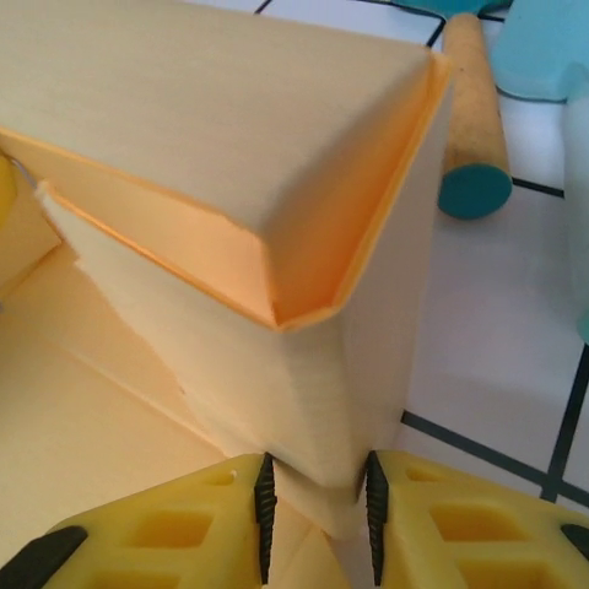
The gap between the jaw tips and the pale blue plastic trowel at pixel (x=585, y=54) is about 20.3 cm.
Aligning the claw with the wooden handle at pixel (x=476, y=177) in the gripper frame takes 5.1 cm right and 3.8 cm up.
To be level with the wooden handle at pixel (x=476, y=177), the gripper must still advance 9.0 cm.
